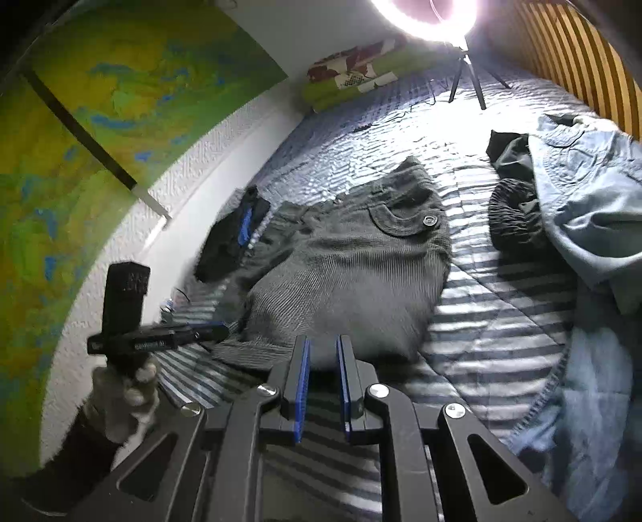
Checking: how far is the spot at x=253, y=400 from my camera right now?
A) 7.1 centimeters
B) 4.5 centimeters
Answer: A) 7.1 centimeters
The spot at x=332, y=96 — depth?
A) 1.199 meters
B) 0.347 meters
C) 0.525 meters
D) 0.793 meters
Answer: A) 1.199 meters
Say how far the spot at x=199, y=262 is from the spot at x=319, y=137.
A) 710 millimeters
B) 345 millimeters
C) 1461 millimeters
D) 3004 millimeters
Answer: A) 710 millimeters
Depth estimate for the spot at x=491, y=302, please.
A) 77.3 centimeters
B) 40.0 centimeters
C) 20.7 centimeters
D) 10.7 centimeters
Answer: C) 20.7 centimeters
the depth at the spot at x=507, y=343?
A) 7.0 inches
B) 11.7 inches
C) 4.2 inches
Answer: A) 7.0 inches
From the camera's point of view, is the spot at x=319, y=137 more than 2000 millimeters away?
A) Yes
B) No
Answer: B) No
